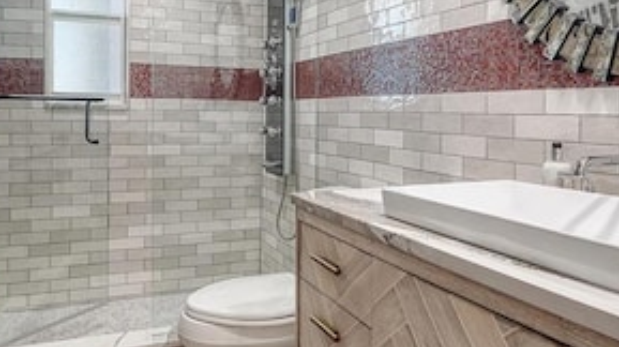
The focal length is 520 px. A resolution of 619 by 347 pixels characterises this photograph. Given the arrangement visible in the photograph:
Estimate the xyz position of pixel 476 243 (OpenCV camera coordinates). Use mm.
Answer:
(331, 130, 1097)

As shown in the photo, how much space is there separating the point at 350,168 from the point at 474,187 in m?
1.11

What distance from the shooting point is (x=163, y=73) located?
3277 millimetres

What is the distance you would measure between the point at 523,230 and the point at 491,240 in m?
0.09

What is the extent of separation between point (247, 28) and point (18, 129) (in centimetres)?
152

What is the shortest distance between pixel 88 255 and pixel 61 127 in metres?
0.82

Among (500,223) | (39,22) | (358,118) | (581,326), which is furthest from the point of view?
(39,22)

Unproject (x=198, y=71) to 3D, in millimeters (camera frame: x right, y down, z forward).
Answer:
(-738, -681, 3344)

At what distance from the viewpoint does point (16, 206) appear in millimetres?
3077

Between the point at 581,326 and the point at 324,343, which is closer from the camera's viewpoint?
the point at 581,326

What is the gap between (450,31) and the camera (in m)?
1.86

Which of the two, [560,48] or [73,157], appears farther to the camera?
[73,157]

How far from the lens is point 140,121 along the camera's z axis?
3282 millimetres

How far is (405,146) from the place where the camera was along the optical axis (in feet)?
7.10

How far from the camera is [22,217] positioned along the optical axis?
10.2 feet

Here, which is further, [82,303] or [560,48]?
[82,303]

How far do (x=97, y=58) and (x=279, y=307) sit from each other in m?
2.08

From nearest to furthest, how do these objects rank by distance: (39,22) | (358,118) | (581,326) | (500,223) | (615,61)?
1. (581,326)
2. (500,223)
3. (615,61)
4. (358,118)
5. (39,22)

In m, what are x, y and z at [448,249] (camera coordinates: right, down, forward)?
(0.27, 0.14, 1.07)

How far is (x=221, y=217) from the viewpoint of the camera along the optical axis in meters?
3.44

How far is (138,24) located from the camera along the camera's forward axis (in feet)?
10.5

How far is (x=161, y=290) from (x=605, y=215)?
2728mm

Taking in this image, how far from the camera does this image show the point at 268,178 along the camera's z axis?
339 centimetres
